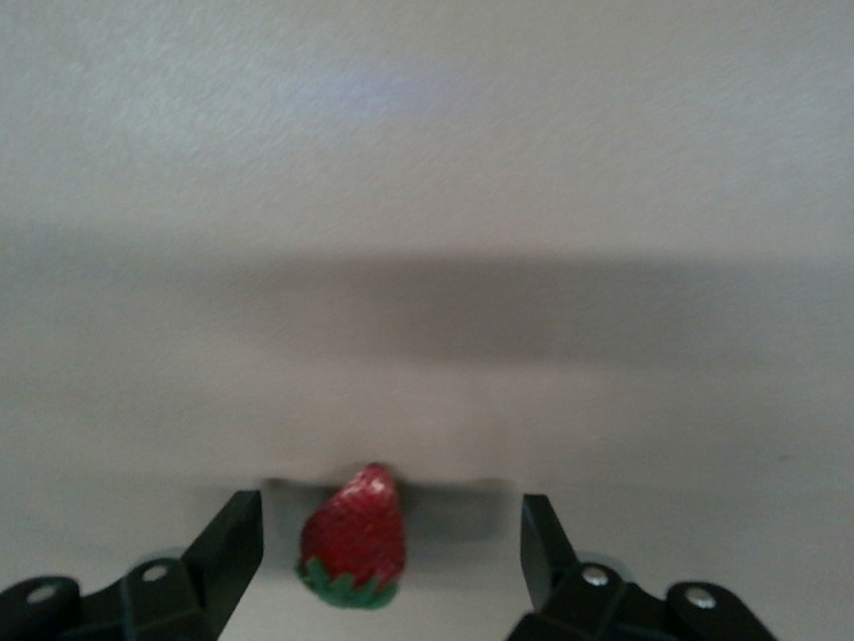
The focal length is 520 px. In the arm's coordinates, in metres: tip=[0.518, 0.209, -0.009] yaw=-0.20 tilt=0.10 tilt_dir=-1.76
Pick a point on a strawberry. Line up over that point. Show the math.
Strawberry: pixel (351, 541)
Spot straight below the gripper: (396, 510)
Gap right in the image ≈ -0.010 m
Gap up in the image ≈ 0.006 m (measured in the arm's xy plane; from this camera angle, the point appears below the landing spot)
Image right, in the arm's axes = (cos(yaw), sin(yaw)) = (cos(-0.20), sin(-0.20)) = (0.980, -0.199)
Image up, in the arm's axes = (-sin(yaw), cos(yaw)) = (0.199, 0.980)
Move = gap right · image right + gap up · image up = -0.010 · (0.980, -0.199) + 0.006 · (0.199, 0.980) = (-0.009, 0.008) m
Goal = tip + move = (0.518, 0.209) + (-0.009, 0.008) = (0.509, 0.217) m
Distance to move = √((-0.009)² + 0.008²) = 0.012 m
Lined up before the move (within 0.02 m)? 0.012 < 0.02, so yes
